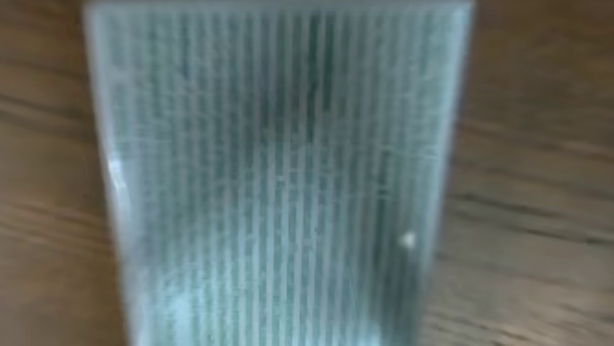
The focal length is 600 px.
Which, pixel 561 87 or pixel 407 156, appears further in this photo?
pixel 561 87

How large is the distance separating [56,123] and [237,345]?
0.180 ft

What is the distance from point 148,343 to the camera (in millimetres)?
97

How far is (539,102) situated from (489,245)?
30 millimetres

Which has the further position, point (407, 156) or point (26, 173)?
point (26, 173)

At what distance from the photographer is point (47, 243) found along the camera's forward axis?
122 mm

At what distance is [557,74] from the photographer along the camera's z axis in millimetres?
113

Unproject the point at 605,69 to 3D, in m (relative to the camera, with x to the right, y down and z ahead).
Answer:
(0.052, -0.018, 0.113)

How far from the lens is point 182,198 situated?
89mm

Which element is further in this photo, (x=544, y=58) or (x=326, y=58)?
(x=544, y=58)

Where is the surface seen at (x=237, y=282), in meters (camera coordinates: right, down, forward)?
(-0.011, 0.017, 0.094)

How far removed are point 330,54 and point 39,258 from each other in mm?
80

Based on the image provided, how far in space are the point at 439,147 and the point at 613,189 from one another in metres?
0.05

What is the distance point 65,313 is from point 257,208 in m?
0.07

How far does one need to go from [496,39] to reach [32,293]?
0.11m

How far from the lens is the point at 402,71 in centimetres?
8.4

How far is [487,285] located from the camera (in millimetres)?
130

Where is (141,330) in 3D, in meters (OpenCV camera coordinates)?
(-0.027, 0.026, 0.097)

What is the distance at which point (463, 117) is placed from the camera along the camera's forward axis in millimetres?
116

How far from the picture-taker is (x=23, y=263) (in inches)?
4.85

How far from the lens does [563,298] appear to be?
0.431 ft
